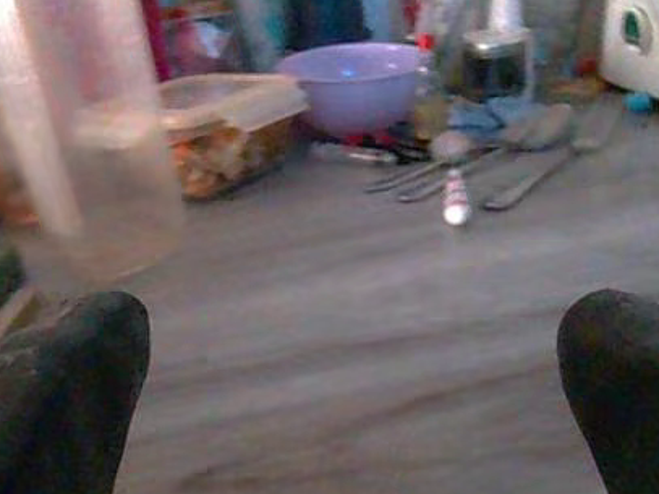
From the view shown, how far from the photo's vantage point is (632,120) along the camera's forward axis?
48.6 centimetres

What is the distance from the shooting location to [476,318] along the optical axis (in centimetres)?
27.1

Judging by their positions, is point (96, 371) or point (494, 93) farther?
point (494, 93)

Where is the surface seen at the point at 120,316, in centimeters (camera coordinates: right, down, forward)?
(-2.9, 1.0, 8.9)

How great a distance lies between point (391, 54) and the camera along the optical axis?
1.879 feet

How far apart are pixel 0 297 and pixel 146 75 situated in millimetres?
134

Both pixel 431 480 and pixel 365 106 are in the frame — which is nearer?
pixel 431 480

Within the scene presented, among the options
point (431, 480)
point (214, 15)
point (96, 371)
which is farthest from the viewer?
point (214, 15)

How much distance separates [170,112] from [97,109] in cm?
9.8

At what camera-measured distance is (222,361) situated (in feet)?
0.86

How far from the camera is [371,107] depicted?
0.49m

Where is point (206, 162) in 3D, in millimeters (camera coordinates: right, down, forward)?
(-80, -54, 430)

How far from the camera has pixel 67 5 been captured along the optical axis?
0.30 metres

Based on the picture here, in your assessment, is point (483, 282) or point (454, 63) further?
point (454, 63)

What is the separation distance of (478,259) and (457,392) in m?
0.10

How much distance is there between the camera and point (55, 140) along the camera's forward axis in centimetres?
31.2

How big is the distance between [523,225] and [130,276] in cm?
20.8

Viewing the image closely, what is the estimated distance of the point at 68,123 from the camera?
1.033ft

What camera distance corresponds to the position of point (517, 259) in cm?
31.5

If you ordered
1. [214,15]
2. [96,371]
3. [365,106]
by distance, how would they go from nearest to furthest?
[96,371], [365,106], [214,15]

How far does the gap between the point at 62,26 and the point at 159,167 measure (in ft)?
0.27

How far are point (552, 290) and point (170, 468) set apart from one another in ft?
0.57

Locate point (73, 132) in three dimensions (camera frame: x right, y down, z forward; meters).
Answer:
(-0.123, -0.055, 0.318)
